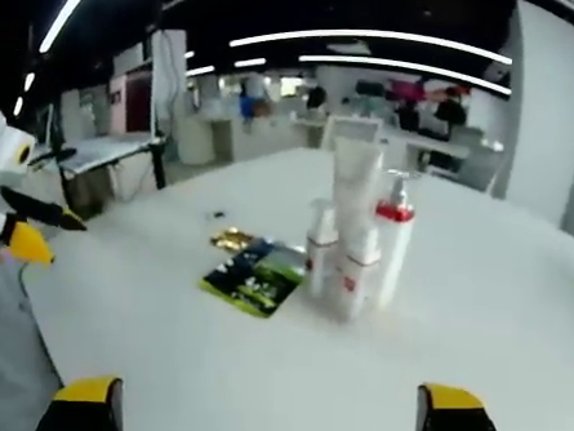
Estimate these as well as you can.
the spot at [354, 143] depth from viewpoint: 27.6 centimetres
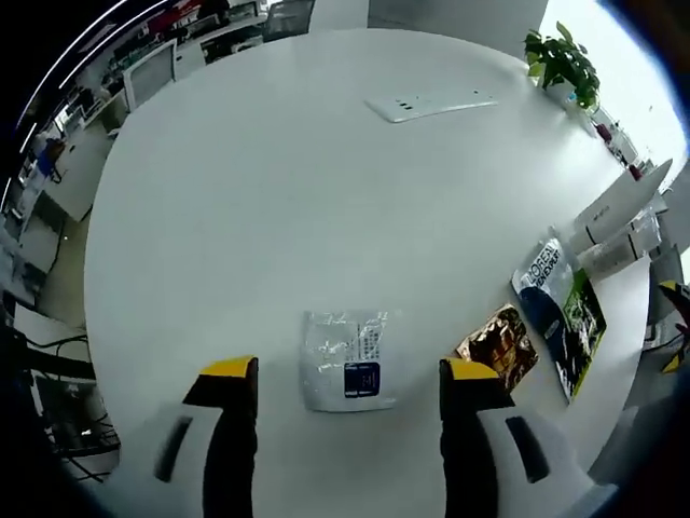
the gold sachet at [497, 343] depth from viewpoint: 13.2 centimetres
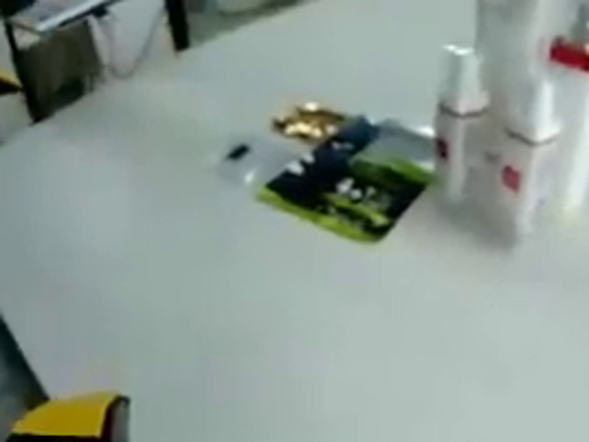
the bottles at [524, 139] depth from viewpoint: 24.0 centimetres
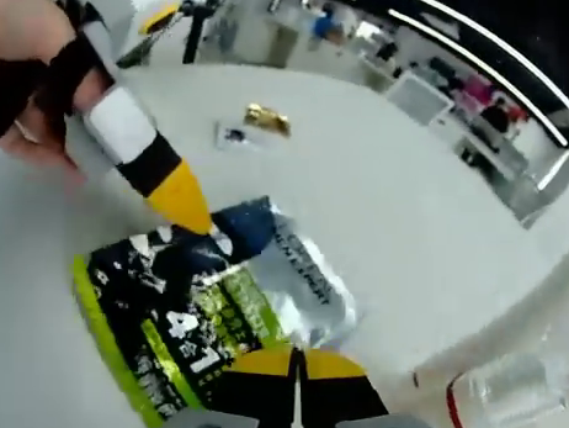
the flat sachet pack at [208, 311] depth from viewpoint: 13.1 centimetres
